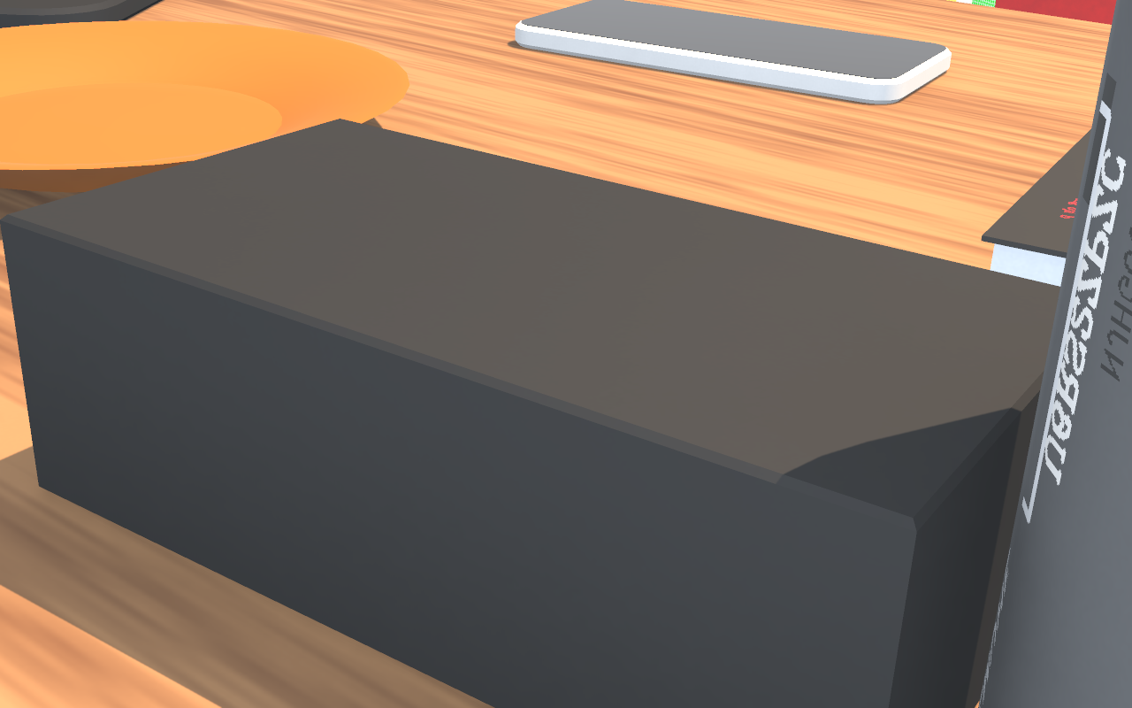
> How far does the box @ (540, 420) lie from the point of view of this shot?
~14.5 centimetres
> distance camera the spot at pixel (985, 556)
~15.1 centimetres
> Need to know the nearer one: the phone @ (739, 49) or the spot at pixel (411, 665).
The spot at pixel (411, 665)
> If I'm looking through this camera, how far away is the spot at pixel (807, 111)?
~43.1 centimetres
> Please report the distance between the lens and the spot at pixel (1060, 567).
~12.2 centimetres
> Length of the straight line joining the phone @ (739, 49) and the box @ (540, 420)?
~35.3 centimetres
